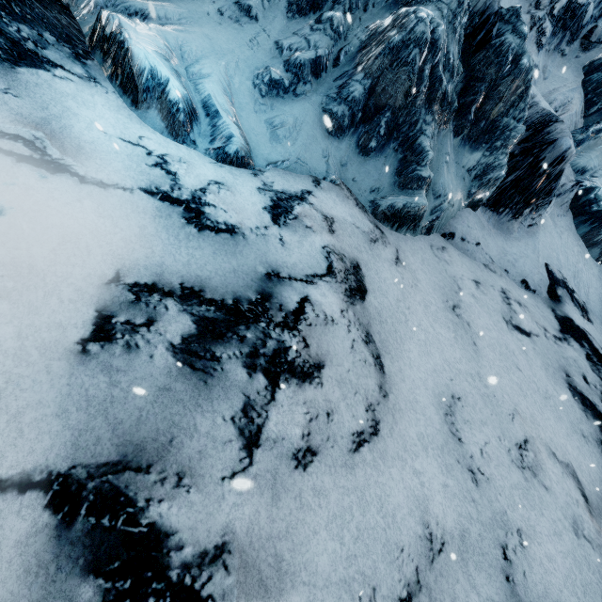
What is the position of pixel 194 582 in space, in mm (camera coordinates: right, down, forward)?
(-804, 2122, 2268)

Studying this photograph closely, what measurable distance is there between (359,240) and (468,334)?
3.16 metres

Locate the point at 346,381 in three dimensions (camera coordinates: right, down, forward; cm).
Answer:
(60, 106, 397)

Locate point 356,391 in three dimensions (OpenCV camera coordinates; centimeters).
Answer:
(73, 120, 399)

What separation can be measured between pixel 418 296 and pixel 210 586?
564 cm

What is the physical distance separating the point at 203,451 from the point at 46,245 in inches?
113

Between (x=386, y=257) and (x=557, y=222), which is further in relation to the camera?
(x=557, y=222)

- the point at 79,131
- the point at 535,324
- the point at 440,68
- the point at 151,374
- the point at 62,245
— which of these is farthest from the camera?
the point at 535,324

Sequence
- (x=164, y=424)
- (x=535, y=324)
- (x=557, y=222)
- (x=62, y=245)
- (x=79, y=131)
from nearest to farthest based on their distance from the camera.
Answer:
1. (x=164, y=424)
2. (x=62, y=245)
3. (x=79, y=131)
4. (x=535, y=324)
5. (x=557, y=222)

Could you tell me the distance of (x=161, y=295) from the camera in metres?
3.52

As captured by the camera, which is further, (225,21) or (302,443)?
(225,21)

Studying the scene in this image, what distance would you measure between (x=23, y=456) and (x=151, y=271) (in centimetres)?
210

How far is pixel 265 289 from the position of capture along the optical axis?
4.16 m

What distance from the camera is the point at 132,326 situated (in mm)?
3191

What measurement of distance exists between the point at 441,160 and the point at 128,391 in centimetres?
882

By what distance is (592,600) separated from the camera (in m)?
4.14

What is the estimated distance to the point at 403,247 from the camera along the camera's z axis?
7230 mm

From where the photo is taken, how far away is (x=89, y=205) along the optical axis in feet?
12.6

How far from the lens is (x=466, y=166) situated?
866cm

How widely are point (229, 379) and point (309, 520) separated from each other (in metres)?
1.57

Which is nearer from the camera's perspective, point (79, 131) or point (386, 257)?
point (79, 131)

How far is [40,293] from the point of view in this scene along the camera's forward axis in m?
3.05

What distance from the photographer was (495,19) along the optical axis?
749 cm
